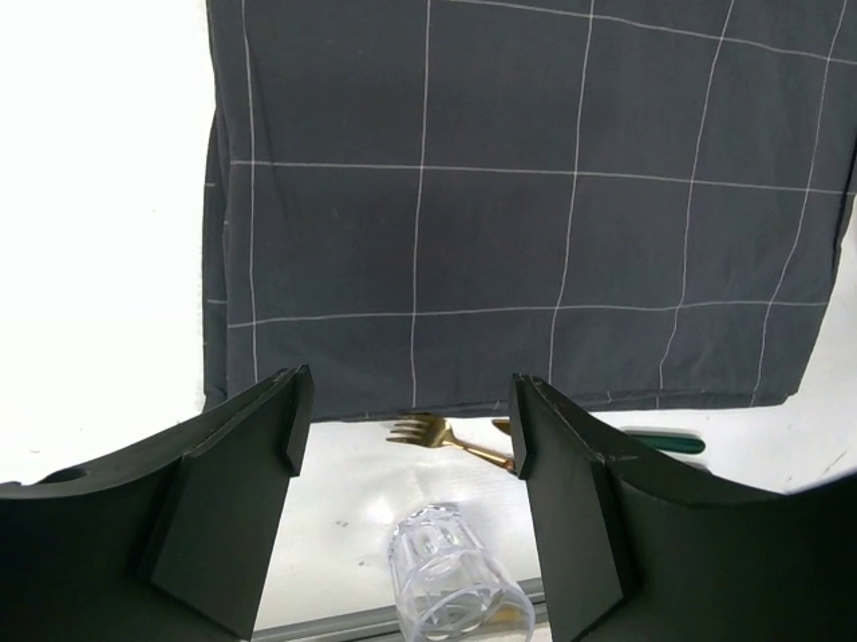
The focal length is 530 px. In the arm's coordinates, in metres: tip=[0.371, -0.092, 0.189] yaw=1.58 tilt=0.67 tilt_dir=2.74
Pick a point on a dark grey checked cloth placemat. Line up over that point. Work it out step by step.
Dark grey checked cloth placemat: pixel (584, 194)
Spot straight below the gripper: (330, 277)
Error right in the image ≈ 0.161 m
Error up in the image ≈ 0.047 m
Image right, in the arm's axes = (cos(yaw), sin(yaw)) = (cos(1.58), sin(1.58)) = (-0.009, 1.000)
Image up, in the arm's axes = (-sin(yaw), cos(yaw)) = (-1.000, -0.009)
Move = error right * image right + error up * image up = 0.161 * (-0.009, 1.000) + 0.047 * (-1.000, -0.009) = (-0.048, 0.161) m
Target = tip + move = (0.371, -0.092) + (-0.048, 0.161) = (0.323, 0.069) m
Length of the move = sqrt((-0.048)^2 + 0.161^2) = 0.168 m
Lined up to begin with (within 0.02 m)? 0.168 >= 0.02, so no
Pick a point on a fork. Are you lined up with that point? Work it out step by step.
Fork: pixel (426, 431)
Spot straight below the gripper: (330, 277)
Error right in the image ≈ 0.062 m
Error up in the image ≈ -0.112 m
Image right, in the arm's axes = (cos(yaw), sin(yaw)) = (cos(1.58), sin(1.58)) = (-0.009, 1.000)
Image up, in the arm's axes = (-sin(yaw), cos(yaw)) = (-1.000, -0.009)
Move = error right * image right + error up * image up = 0.062 * (-0.009, 1.000) + (-0.112) * (-1.000, -0.009) = (0.111, 0.063) m
Target = tip + move = (0.371, -0.092) + (0.111, 0.063) = (0.482, -0.029) m
Length of the move = sqrt(0.111^2 + 0.063^2) = 0.128 m
Lined up (within 0.02 m)? 0.128 >= 0.02, so no
